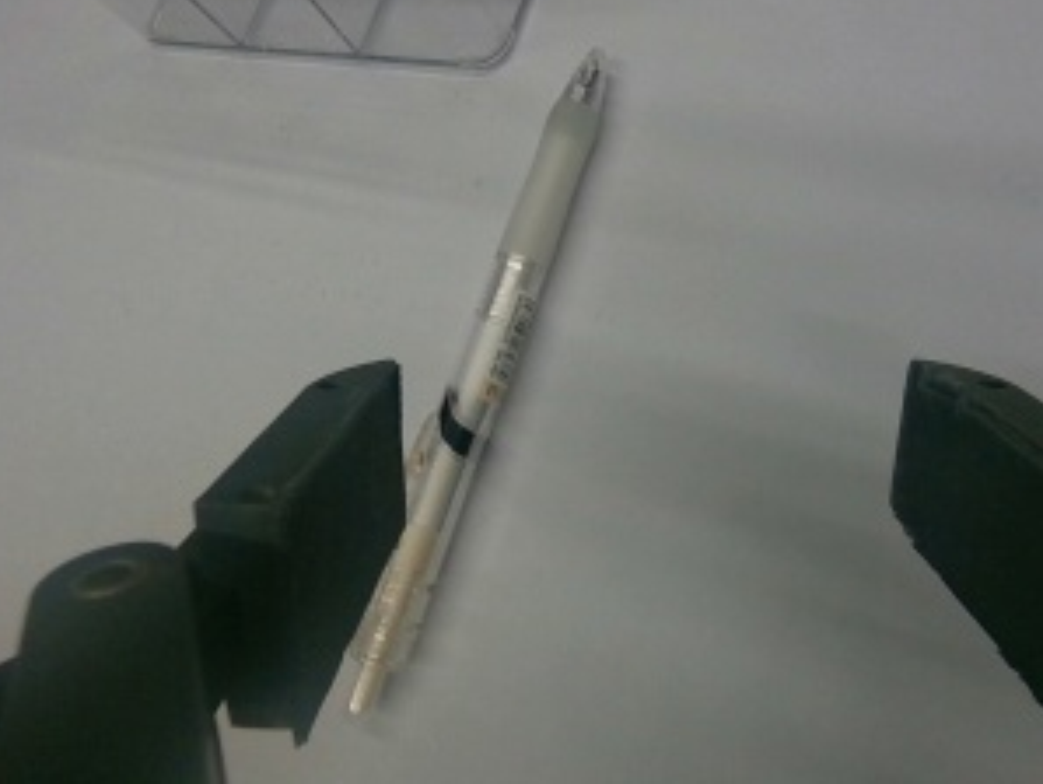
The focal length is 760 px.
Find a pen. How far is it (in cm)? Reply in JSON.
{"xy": [442, 456], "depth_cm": 15.2}
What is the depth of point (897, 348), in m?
0.141
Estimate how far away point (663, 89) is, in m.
0.172
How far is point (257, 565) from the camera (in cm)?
6.5
